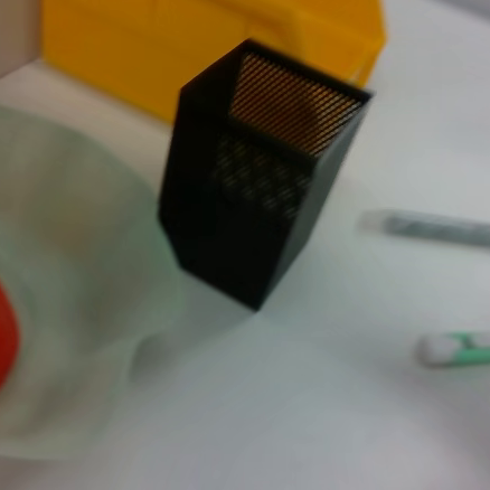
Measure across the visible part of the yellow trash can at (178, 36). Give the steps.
Actual size ≈ 24.0 cm
Edges: (43, 36), (384, 36)
Apparent size = 384 - 43 = 341 px
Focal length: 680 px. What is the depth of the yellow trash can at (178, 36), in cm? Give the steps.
Distance = focal length · actual size / apparent size = 680 · 24.0 / 341 = 47.9 cm
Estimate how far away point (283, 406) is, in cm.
32.5
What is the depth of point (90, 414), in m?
0.262
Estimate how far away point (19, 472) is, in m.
0.284
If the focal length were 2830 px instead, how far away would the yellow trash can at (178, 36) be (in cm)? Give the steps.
Distance = focal length · actual size / apparent size = 2830 · 24.0 / 341 = 199.2 cm
